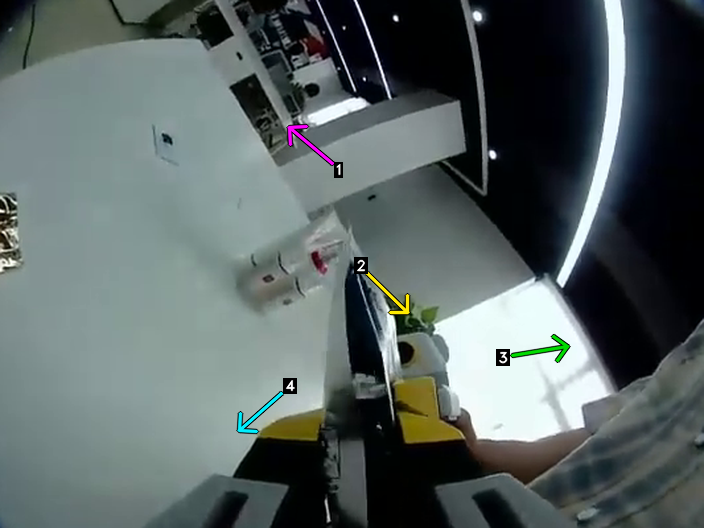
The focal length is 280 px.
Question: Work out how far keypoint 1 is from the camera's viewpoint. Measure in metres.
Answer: About 2.38 m.

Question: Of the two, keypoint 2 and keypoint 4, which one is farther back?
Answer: Keypoint 2.

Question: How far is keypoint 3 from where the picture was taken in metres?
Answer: About 2.03 m.

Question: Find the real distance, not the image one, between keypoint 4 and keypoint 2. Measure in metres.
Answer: About 1.06 m.

